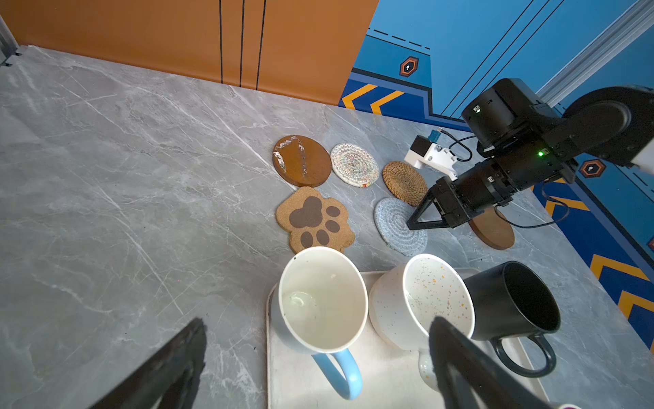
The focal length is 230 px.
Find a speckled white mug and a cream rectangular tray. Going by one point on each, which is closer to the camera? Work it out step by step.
Speckled white mug: pixel (421, 290), depth ~ 31.9 cm
Cream rectangular tray: pixel (298, 385), depth ~ 24.9 cm
Compare the depths: 24.9 < 31.9
Closer to the camera: cream rectangular tray
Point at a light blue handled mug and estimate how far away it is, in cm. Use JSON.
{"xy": [318, 308], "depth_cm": 28.8}
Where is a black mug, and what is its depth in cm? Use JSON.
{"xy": [505, 311], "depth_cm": 28.2}
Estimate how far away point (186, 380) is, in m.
0.082
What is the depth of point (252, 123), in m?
0.437
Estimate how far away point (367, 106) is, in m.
0.610
